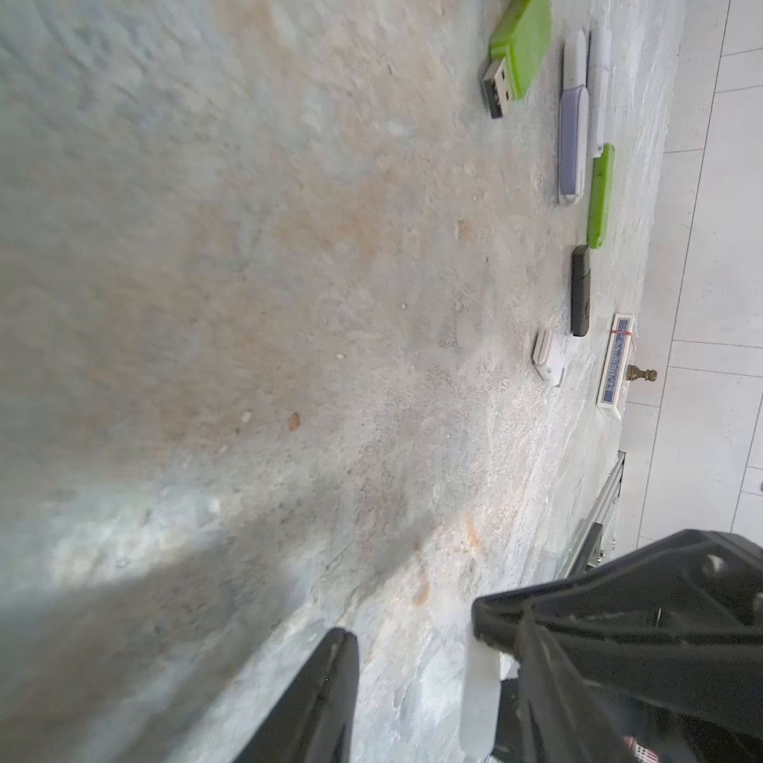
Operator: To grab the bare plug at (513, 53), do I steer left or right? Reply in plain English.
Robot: From what I can see, right.
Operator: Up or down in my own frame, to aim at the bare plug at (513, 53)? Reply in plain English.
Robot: It has to go up to point at the bare plug at (513, 53).
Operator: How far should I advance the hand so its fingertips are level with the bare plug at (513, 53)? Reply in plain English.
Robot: 10.6 centimetres ahead.
